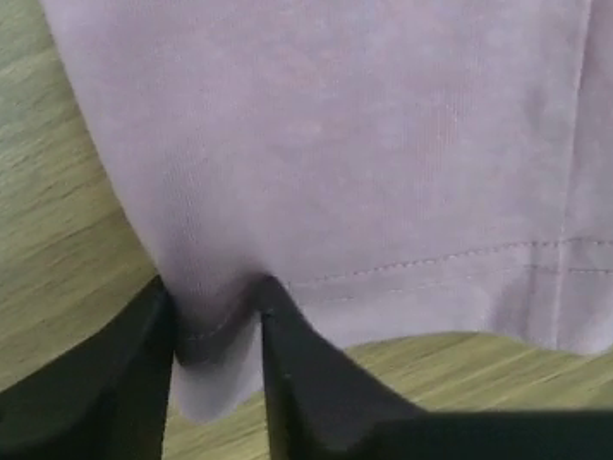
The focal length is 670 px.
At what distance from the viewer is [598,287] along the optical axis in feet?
0.477

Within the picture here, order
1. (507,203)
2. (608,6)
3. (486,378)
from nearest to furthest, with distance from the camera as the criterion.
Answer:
(608,6) < (507,203) < (486,378)

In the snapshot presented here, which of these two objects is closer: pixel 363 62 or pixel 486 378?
pixel 363 62

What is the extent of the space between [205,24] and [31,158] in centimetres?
4.4

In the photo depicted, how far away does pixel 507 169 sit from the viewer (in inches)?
5.38

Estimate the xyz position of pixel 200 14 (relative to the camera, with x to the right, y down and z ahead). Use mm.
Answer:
(-18, -37, 114)

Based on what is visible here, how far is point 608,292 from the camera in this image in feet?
0.475

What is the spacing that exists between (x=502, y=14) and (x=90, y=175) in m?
0.083

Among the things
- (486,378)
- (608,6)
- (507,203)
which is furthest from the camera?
(486,378)

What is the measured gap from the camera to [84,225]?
0.137m

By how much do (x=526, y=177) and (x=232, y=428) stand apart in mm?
99

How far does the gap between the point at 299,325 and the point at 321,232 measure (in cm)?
3.2

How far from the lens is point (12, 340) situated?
0.151 m

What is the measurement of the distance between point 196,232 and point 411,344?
68 mm

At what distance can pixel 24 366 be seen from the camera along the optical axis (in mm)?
156

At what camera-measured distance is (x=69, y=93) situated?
12.1 centimetres

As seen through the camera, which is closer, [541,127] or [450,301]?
[541,127]

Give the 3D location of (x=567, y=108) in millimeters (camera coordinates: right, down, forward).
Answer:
(49, -23, 130)

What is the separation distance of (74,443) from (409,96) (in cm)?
8.7

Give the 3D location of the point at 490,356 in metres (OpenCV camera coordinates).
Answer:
(0.047, 0.033, 0.180)

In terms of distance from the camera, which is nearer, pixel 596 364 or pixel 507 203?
pixel 507 203

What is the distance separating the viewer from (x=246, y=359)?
0.501 ft

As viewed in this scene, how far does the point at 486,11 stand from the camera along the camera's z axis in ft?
0.393
